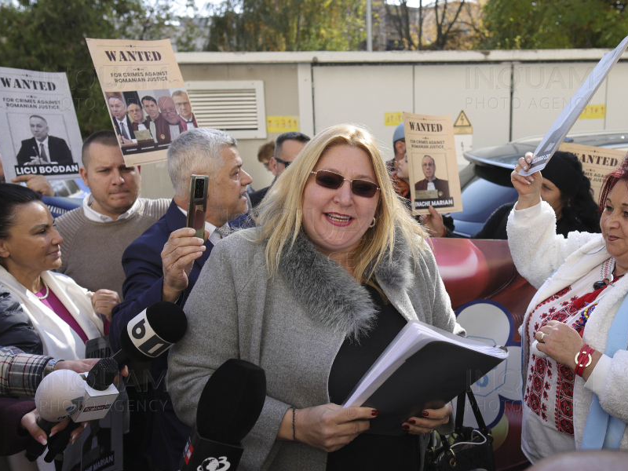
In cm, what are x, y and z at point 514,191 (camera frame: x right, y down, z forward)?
(154, -34, 403)

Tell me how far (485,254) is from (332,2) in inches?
668

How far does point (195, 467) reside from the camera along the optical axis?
1.20 m

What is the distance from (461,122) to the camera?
7416 millimetres

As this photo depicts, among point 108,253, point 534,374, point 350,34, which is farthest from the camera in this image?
point 350,34

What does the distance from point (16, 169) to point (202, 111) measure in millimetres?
4028

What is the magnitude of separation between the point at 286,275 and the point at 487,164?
3066 millimetres

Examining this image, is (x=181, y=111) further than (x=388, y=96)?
No

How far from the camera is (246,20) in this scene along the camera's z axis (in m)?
16.6

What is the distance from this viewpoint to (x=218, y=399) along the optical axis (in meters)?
1.24

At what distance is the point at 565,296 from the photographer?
6.99 ft

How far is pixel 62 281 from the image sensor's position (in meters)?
2.64

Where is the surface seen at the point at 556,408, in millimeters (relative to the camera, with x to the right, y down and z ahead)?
(931, 663, 2016)

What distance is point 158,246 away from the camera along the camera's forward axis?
2292mm

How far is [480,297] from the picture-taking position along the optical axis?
2.79 meters

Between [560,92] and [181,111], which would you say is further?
[560,92]

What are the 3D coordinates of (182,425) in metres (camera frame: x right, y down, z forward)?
(-0.54, 0.78, 2.16)

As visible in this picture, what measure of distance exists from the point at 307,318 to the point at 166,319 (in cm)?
45

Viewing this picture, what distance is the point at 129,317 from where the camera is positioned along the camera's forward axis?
80.2 inches

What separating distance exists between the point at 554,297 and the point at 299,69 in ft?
18.4

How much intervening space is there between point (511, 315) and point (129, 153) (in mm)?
2327

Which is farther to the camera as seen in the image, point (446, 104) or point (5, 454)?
point (446, 104)

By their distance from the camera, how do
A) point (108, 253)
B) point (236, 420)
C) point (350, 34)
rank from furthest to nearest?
1. point (350, 34)
2. point (108, 253)
3. point (236, 420)
